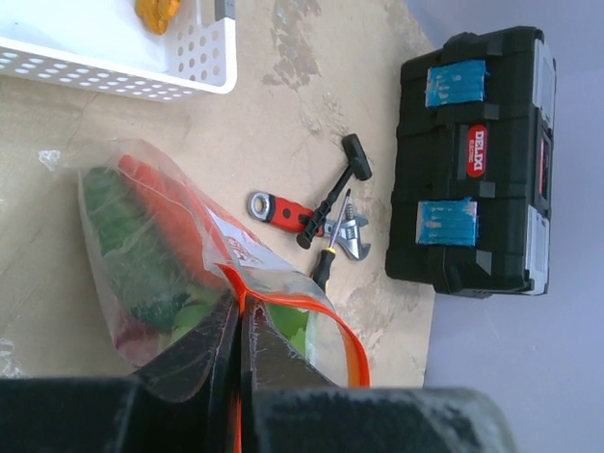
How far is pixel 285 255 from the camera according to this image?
0.520 m

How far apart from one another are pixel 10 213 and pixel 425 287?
73.5 centimetres

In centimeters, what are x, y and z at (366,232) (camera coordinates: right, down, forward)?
(10.1, 1.0, 67.3)

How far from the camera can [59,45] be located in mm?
310

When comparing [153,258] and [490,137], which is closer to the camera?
[153,258]

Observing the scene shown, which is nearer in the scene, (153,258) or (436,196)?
(153,258)

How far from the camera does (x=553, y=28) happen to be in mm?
813

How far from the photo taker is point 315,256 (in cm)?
56.5

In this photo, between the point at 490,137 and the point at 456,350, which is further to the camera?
the point at 456,350

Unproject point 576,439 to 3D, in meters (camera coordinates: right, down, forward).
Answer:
(0.460, 0.360, 0.736)

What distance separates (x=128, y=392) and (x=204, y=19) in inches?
14.89

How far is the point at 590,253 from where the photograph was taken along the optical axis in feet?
2.649

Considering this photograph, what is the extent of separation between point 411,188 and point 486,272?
0.179 metres

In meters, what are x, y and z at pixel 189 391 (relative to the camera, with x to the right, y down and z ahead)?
(-0.018, 0.026, 0.064)

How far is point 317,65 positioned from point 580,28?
55.7cm

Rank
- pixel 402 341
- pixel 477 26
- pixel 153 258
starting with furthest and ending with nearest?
pixel 477 26, pixel 402 341, pixel 153 258

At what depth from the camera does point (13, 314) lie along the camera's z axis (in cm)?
28.8

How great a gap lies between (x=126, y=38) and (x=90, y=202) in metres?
0.160

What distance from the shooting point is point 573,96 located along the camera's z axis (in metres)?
0.911

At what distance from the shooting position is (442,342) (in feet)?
2.980

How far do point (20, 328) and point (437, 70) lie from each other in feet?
2.177

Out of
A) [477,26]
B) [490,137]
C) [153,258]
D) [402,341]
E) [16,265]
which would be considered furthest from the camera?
[477,26]

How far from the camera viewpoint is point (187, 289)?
0.190 m
